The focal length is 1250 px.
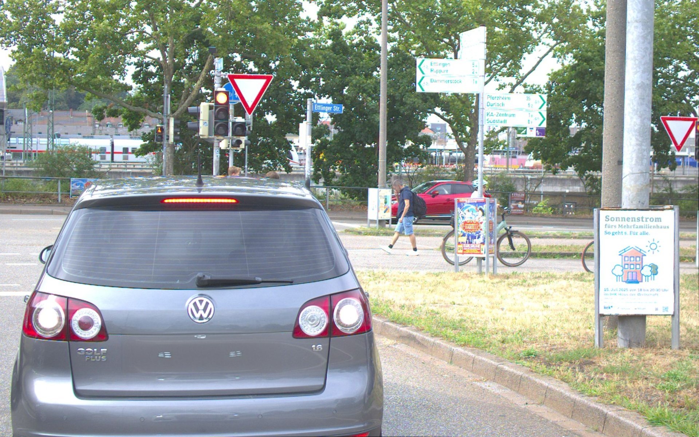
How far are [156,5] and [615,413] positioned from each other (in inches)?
1492

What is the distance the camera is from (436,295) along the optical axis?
15.3 m

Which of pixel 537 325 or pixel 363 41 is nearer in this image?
pixel 537 325

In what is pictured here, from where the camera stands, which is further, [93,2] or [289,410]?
[93,2]

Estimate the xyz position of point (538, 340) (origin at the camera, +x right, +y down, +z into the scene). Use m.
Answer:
(1.68, 1.10, 10.93)

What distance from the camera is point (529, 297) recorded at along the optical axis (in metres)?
15.7

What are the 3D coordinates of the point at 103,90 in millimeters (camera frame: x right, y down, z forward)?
(-8656, -4338, 44246)

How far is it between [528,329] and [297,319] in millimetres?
6719

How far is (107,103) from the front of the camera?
156 ft

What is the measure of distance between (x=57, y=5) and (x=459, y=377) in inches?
1414

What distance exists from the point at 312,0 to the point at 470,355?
34212 millimetres

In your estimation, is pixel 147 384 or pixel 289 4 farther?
pixel 289 4

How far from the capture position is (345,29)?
49.7 metres

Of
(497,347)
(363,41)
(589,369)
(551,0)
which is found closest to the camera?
(589,369)

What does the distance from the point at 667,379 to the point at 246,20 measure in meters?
34.6

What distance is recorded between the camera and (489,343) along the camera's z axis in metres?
10.7

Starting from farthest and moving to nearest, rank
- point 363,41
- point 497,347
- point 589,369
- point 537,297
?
point 363,41 → point 537,297 → point 497,347 → point 589,369

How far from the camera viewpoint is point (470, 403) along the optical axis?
8.70 meters

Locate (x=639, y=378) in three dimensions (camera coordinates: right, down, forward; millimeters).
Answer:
(2023, 1131, 8641)

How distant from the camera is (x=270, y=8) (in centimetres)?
4249

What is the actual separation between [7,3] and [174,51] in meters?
5.97

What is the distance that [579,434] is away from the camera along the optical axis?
7703mm

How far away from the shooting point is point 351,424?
5.49 meters
